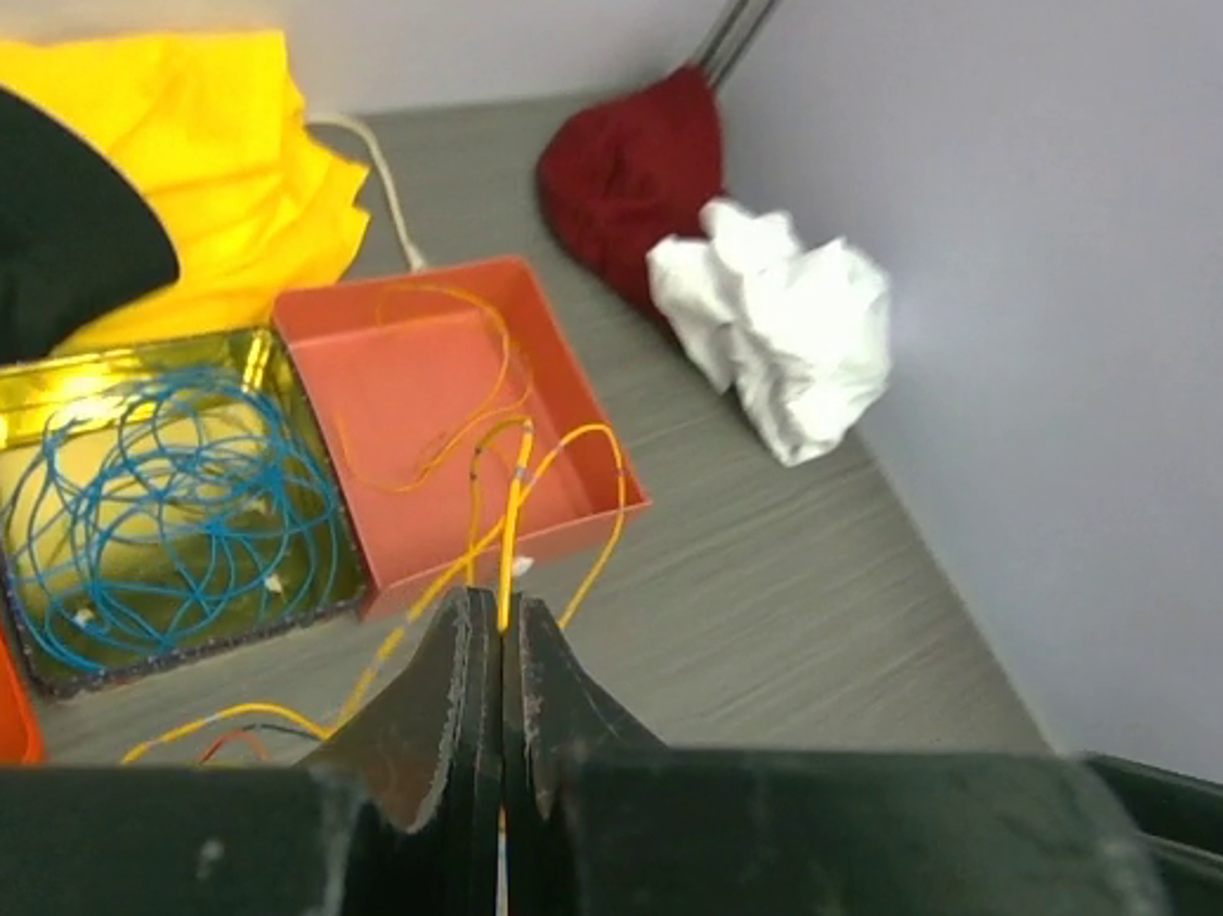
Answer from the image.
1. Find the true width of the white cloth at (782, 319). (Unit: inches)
7.6
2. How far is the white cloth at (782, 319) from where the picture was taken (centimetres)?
65.3
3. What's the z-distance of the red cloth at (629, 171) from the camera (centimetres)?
74.6
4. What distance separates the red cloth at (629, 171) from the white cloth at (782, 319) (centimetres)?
19.3
